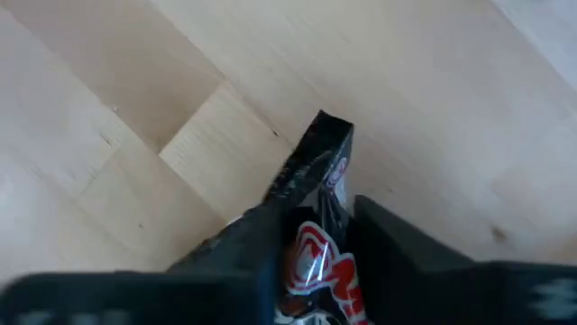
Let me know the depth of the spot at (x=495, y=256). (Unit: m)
0.123
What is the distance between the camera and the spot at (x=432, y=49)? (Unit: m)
0.110
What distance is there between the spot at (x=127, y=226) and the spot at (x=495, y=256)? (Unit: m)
0.163
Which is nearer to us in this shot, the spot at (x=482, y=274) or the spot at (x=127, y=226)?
spot at (x=482, y=274)
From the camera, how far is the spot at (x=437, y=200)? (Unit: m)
0.121
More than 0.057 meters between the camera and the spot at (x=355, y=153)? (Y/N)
Y
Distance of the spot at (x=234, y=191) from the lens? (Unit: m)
0.127
